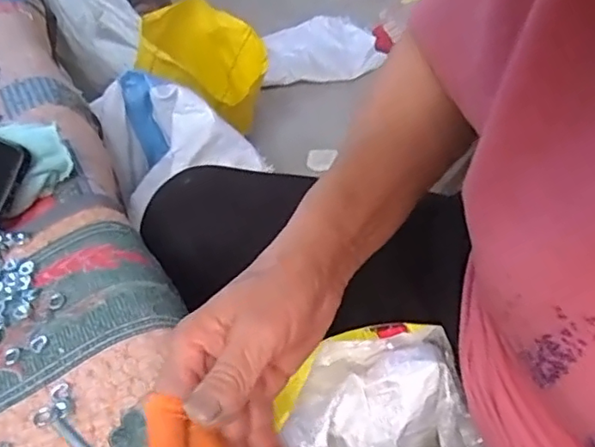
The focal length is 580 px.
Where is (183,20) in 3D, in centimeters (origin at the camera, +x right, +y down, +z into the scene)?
(-23.5, -40.9, 118.3)

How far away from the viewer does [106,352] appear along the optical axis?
37.4cm

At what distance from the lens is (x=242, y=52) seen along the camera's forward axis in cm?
123.6

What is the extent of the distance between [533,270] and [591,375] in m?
0.052

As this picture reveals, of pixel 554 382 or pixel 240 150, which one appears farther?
pixel 240 150

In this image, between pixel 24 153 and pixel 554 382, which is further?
pixel 24 153

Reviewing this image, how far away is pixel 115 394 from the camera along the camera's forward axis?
13.78 inches

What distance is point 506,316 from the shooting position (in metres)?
0.298

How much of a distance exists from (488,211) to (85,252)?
1.016 ft

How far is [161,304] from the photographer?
1.364ft

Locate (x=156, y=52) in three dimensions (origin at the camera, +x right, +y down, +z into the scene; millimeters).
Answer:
(-270, -321, 1100)

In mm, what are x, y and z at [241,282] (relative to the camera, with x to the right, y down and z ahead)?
(-30, 31, 297)

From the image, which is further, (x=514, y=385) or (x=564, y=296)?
(x=514, y=385)

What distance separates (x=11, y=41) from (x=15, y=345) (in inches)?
24.41

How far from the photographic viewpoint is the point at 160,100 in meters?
0.877

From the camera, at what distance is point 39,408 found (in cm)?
35.2

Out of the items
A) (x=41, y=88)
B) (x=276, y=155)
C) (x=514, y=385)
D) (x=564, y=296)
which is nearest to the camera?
(x=564, y=296)

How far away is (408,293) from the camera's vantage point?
51.4cm

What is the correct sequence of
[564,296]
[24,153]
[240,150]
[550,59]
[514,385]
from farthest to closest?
[240,150] → [24,153] → [514,385] → [564,296] → [550,59]

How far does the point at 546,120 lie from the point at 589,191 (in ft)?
0.106

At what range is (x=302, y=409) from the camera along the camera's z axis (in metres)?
0.410

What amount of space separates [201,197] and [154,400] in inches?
11.89

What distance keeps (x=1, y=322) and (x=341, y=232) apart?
26.9 centimetres
